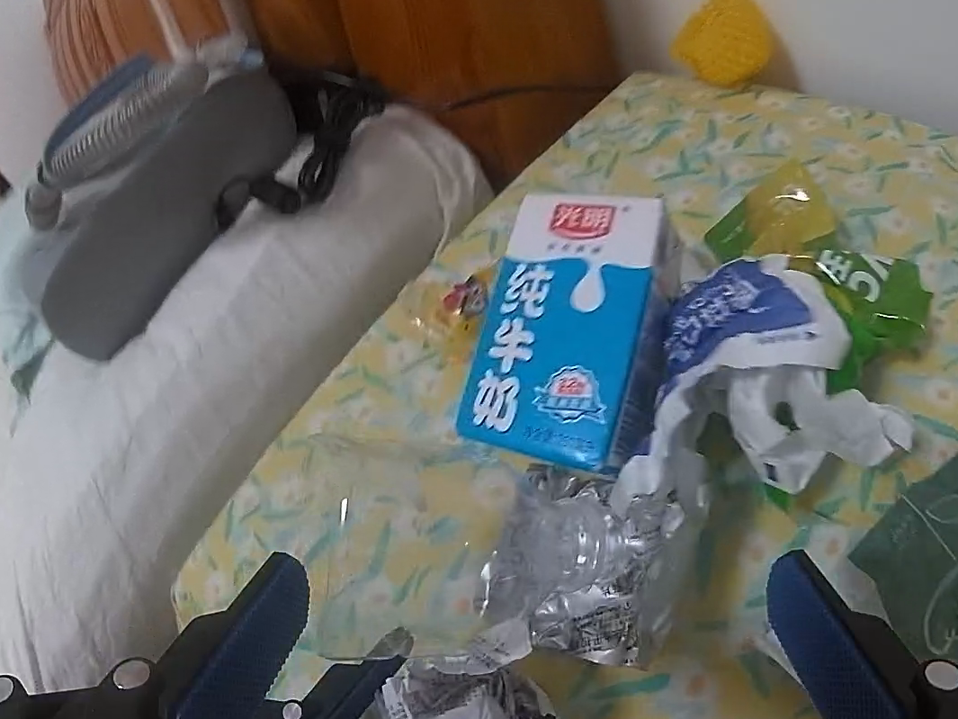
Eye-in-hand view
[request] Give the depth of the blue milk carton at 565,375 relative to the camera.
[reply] 199 mm
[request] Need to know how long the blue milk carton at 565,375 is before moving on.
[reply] 104 mm
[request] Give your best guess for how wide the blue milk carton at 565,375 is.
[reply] 70 mm
